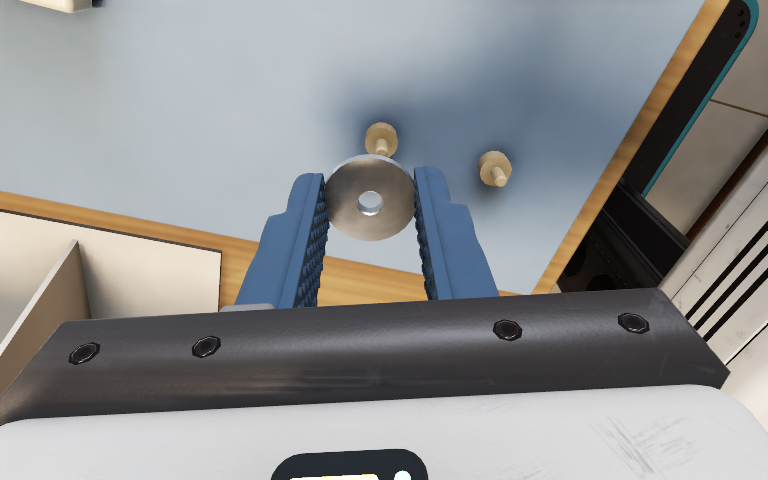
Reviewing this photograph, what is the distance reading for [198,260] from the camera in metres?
0.266

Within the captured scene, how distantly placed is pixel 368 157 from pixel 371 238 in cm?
3.3

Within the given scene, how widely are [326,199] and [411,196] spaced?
0.100 feet

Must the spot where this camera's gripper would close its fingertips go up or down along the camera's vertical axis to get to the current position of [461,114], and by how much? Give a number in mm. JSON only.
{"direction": "up", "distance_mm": 43}

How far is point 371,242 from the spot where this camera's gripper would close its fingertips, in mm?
91

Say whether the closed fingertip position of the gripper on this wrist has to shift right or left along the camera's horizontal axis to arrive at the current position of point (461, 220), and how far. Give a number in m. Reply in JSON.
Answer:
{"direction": "right", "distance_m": 0.027}

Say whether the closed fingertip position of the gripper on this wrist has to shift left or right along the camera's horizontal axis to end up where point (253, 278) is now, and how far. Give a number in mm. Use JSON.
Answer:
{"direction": "left", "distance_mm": 27}

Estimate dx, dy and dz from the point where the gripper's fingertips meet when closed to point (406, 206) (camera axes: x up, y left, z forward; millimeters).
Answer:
(-6, -13, -8)

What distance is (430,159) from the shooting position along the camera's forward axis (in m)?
0.223

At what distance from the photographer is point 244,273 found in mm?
276

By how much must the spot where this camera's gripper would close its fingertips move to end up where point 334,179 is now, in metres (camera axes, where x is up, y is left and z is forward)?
(0.003, 0.012, -0.014)

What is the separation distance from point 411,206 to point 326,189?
0.031m

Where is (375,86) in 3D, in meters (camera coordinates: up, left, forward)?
(0.072, 0.004, 0.202)

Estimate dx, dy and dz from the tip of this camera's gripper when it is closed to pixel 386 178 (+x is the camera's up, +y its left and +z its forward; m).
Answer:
(0.004, -0.006, -0.014)

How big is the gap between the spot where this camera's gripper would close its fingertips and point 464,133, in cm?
7.8

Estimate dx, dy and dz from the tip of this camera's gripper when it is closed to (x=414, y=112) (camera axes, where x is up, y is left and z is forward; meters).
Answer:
(0.044, -0.020, 0.046)

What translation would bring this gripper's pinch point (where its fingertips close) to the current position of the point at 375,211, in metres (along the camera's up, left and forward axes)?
(-0.007, -0.002, -0.006)

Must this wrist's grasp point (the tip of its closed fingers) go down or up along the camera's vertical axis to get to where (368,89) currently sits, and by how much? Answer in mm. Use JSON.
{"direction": "up", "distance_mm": 53}

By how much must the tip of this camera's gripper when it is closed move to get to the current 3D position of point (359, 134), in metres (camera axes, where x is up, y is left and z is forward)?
(0.035, 0.007, 0.052)

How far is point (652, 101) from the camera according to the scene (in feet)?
0.712
